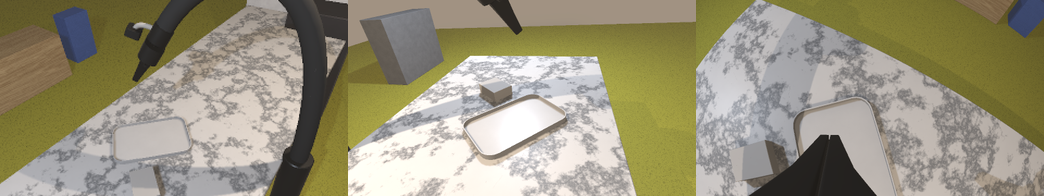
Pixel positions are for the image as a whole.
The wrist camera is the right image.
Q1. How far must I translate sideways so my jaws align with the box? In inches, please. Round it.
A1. left 7

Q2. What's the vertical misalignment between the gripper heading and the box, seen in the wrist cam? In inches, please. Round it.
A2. down 6

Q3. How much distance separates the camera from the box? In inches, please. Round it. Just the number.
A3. 13

